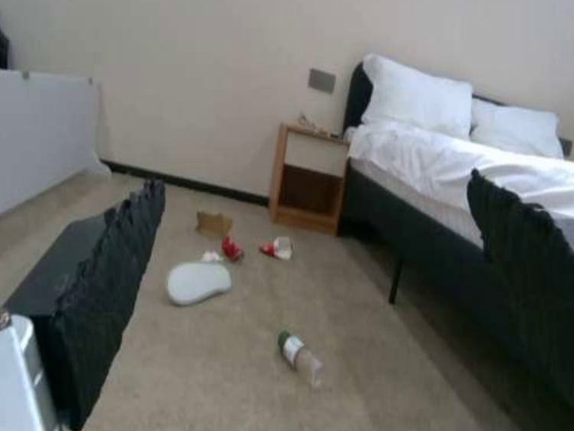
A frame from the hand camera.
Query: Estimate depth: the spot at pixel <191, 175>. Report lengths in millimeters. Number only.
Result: 2497
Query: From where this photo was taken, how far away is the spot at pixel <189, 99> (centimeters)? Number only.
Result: 240.8
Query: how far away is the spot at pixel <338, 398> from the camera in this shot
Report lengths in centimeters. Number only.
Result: 101.3
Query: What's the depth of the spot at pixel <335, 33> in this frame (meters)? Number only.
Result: 2.470
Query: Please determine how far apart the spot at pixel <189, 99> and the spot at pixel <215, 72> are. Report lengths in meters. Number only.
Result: 0.211
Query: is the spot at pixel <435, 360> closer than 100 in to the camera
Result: yes
